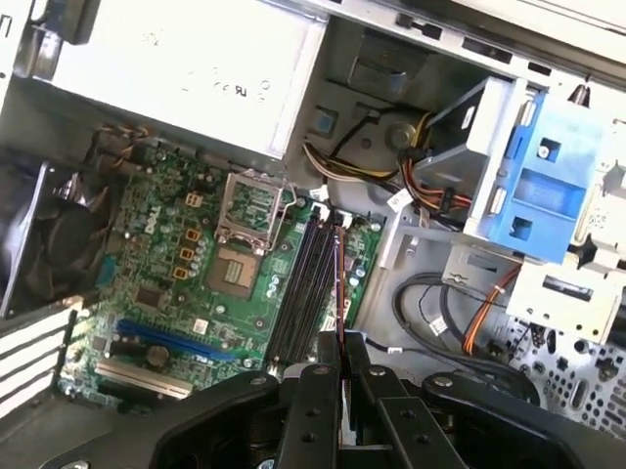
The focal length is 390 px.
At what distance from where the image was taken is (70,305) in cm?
32.9

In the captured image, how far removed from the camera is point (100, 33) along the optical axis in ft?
0.659

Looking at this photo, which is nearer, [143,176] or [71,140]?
[71,140]

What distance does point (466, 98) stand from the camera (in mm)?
232

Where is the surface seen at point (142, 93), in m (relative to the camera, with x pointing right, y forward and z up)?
(-0.091, 0.204, 0.078)

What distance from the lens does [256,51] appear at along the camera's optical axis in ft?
0.667

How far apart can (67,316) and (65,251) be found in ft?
0.412

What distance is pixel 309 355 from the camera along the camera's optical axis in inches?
14.01

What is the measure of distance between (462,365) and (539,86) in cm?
24.3

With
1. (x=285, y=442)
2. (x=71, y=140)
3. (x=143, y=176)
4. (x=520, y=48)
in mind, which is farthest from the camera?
(x=143, y=176)

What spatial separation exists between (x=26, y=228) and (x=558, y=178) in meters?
0.283

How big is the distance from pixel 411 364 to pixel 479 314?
9.2 centimetres

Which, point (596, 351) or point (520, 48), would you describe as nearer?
point (520, 48)

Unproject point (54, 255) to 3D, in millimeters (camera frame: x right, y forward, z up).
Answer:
(-163, 240, -10)

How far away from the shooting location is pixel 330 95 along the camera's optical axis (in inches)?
13.95

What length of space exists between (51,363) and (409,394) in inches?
14.33

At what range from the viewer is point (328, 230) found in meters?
0.346

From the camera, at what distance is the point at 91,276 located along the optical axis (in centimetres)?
29.2

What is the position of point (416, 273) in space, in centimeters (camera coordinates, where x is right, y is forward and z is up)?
(9.8, 37.1, -3.3)

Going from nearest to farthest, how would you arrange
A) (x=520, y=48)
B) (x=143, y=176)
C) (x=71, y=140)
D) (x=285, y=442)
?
(x=285, y=442) → (x=520, y=48) → (x=71, y=140) → (x=143, y=176)

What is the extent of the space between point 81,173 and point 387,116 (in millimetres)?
254

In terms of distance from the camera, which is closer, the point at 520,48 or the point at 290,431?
the point at 290,431

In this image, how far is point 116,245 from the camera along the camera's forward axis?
0.348 metres
